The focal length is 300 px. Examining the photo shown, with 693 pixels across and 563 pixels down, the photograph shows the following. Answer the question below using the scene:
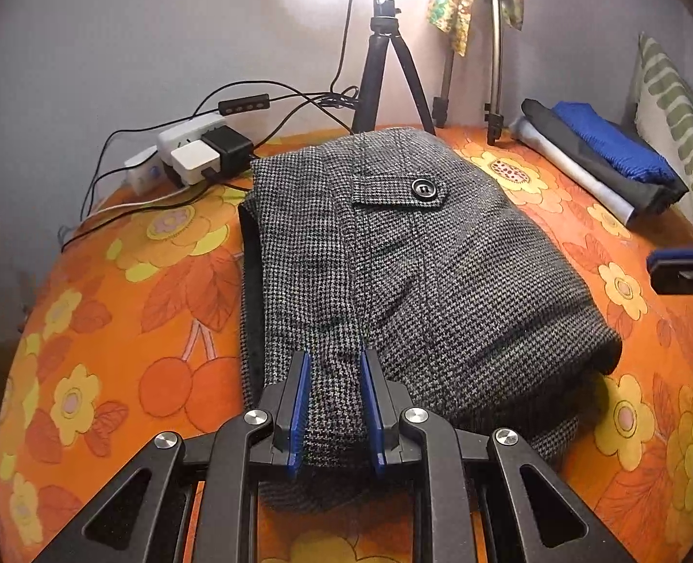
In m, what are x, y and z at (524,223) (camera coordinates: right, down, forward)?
(0.109, -0.035, 0.157)

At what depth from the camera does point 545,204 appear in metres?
0.269

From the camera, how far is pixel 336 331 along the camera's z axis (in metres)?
0.128

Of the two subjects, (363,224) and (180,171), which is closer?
(363,224)

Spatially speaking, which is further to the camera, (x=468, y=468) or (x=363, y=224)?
(x=363, y=224)

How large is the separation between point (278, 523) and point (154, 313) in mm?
166

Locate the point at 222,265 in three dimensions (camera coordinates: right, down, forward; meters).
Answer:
(-0.096, -0.012, 0.217)

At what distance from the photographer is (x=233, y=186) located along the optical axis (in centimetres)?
28.6

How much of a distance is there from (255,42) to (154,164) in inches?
8.18

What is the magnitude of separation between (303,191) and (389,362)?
11.4cm

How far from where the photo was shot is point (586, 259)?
210 millimetres

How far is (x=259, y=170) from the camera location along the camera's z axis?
17.2 cm

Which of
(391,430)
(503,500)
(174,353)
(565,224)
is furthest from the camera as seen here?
(565,224)

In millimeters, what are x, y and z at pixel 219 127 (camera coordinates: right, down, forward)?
(-159, -196, 315)

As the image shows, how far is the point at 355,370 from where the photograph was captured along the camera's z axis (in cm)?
11.4

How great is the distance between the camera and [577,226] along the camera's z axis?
0.245 meters

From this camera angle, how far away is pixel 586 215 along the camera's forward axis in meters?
0.261

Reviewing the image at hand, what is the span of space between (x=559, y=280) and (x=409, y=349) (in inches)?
3.32

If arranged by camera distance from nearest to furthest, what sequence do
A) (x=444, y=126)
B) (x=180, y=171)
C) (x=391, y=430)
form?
1. (x=391, y=430)
2. (x=180, y=171)
3. (x=444, y=126)

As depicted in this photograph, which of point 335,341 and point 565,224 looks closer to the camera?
point 335,341

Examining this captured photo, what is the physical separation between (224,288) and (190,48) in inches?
13.29

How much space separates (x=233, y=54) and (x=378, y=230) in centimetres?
33.7

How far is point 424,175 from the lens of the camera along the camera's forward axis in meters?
0.185
